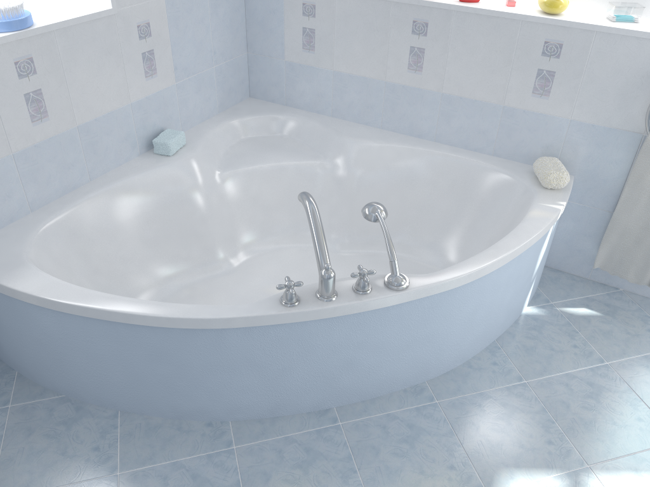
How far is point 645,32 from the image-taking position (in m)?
1.85

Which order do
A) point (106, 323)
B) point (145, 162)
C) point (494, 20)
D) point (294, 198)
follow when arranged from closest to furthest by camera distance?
point (106, 323) → point (494, 20) → point (145, 162) → point (294, 198)

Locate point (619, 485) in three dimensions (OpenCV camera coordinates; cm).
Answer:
(85, 70, 162)

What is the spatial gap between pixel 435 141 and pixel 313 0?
0.78 metres

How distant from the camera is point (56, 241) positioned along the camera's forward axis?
1.87m

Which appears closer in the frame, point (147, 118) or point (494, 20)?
point (494, 20)

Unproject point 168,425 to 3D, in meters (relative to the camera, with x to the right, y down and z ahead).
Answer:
(-0.49, 0.56, 1.75)

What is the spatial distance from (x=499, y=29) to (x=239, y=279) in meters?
1.38

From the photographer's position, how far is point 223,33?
2481 millimetres

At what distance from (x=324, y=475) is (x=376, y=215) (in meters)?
0.77

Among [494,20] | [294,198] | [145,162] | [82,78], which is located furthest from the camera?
[294,198]

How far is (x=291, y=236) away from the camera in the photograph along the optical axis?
98.4 inches

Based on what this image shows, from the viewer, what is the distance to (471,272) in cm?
169

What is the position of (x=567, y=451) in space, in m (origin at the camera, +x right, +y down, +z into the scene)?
(0.73, 0.63, 1.71)

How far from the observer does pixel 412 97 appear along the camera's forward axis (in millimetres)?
2378

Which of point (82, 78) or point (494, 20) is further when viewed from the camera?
point (494, 20)

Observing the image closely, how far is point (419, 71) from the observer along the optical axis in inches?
90.7

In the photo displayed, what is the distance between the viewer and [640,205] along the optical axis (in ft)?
6.83

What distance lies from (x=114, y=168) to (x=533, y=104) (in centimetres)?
162

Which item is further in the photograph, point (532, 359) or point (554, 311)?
point (554, 311)

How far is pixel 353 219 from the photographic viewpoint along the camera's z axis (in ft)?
8.07

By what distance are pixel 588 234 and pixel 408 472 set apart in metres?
1.28

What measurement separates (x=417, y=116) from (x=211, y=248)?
104 centimetres
